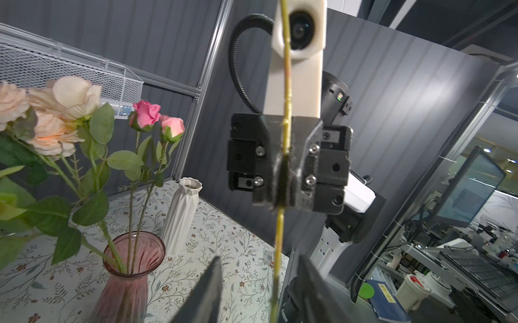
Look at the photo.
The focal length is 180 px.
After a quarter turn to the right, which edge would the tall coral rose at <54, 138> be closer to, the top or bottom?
top

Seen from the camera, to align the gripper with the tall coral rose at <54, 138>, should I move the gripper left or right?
left

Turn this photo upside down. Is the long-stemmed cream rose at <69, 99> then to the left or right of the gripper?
right

